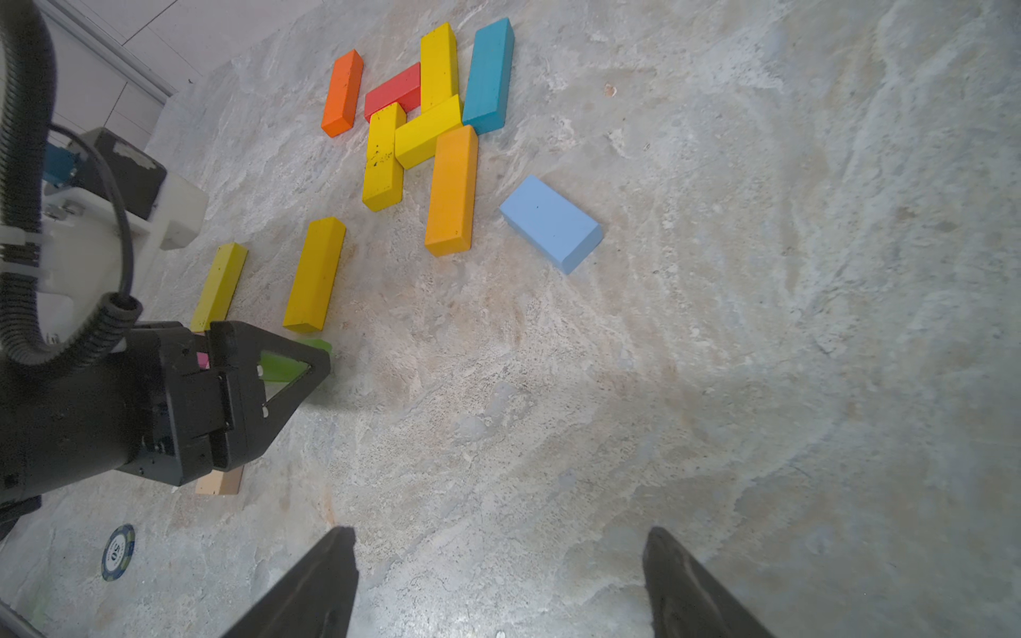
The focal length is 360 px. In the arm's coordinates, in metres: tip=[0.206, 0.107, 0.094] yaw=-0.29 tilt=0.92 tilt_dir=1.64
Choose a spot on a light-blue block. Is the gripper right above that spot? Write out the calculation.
Light-blue block: at (561, 231)
Spot straight below the gripper: (573, 519)
Error right in the image: about 0.007 m (measured in the arm's xy plane; from this camera angle, the point appears left of the landing spot)
Error up in the image: about 0.138 m
Image right, in the arm's axes = (cos(yaw), sin(yaw)) = (cos(-0.29), sin(-0.29)) = (0.958, -0.286)
Image up, in the arm's axes = (-sin(yaw), cos(yaw)) = (0.286, 0.958)
Move = error right * image right + error up * image up = 0.007 * (0.958, -0.286) + 0.138 * (0.286, 0.958) = (0.046, 0.130) m
Goal = tip + move = (0.206, 0.107) + (0.046, 0.130) = (0.252, 0.237) m
Distance to move = sqrt(0.046^2 + 0.130^2) = 0.138 m
Lined up (within 0.02 m)? 0.138 >= 0.02, so no
